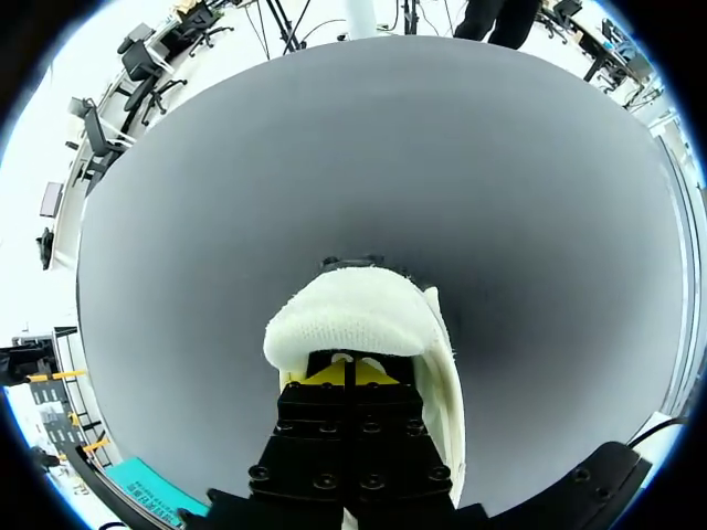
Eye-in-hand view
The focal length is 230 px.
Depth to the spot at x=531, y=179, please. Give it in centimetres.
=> around 15 centimetres
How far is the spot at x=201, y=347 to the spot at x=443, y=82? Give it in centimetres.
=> around 37 centimetres
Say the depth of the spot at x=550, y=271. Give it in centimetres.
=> around 14 centimetres
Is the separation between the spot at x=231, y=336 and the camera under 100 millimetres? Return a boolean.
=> false
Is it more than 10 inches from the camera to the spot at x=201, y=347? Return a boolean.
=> false
